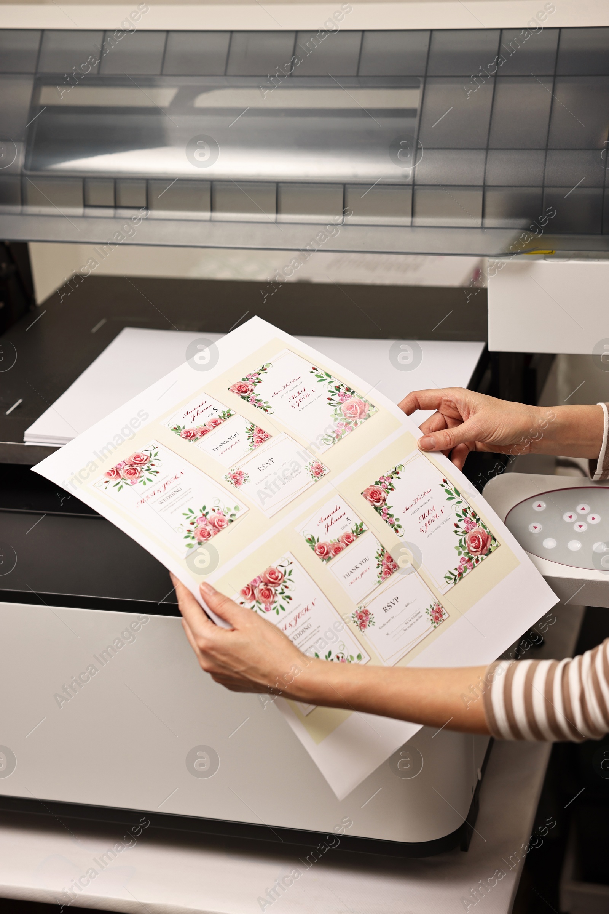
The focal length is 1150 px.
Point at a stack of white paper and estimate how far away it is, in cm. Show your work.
Pixel: (170, 353)
Edge pixels: (24, 433), (480, 349)
Size in the image = √((480 − 24)² + (433 − 349)²) = 464 px
Real size ≈ 46.0 cm
Distance from the camera = focal length × real size ÷ size in the image = 1150 × 46.0 ÷ 464 = 114.0 cm
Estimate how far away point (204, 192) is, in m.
1.08
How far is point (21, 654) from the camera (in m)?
1.06
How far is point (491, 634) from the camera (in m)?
0.95
